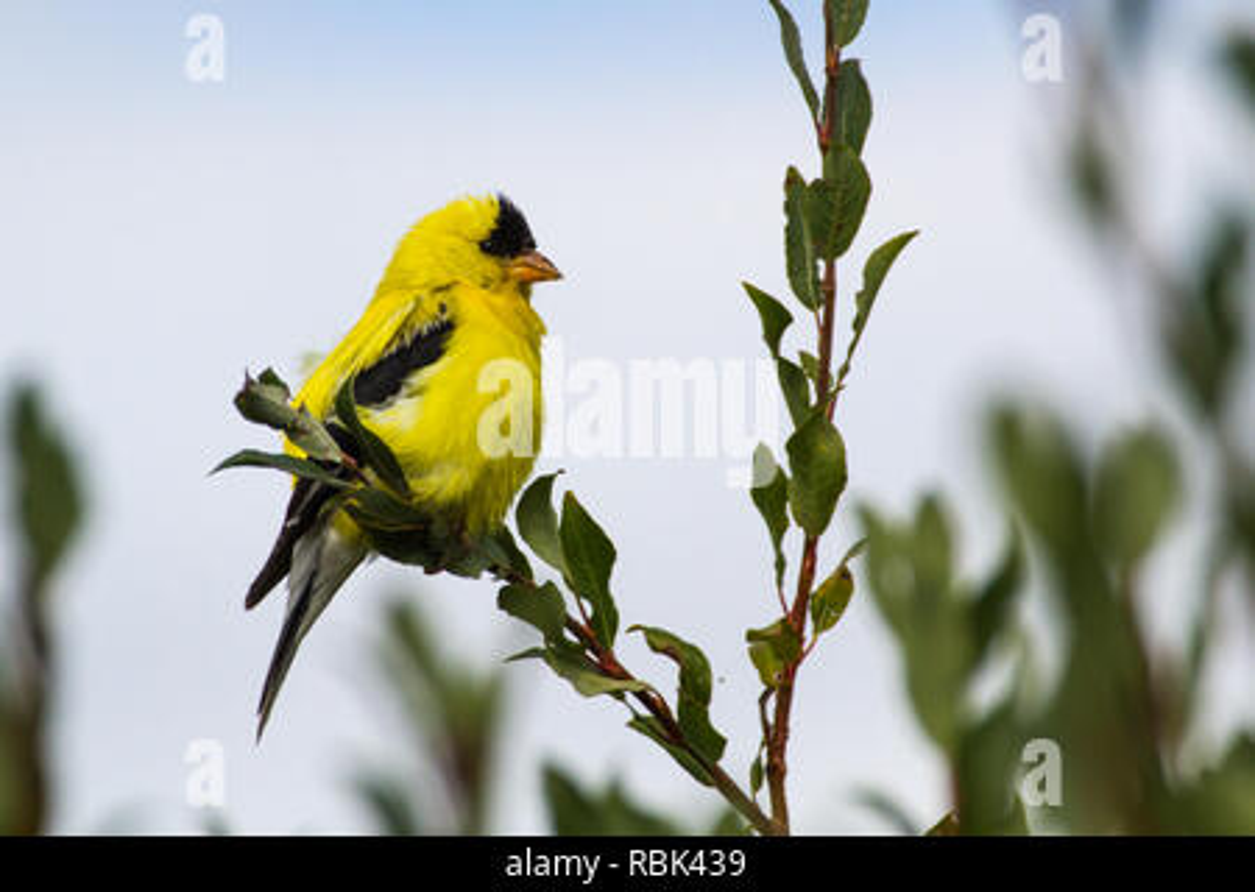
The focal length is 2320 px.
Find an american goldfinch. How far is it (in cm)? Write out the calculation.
Position in the image: (425, 402)
Edge pixels: (257, 731), (520, 213)
Size in the image = sqrt((520 - 257)**2 + (731 - 213)**2) = 581 px
Real size ~ 12.0 cm
Distance from the camera = focal length * real size / size in the image = 2320 * 12.0 / 581 = 47.9 cm
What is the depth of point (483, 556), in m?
0.311
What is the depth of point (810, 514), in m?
0.277
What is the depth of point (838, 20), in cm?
27.4
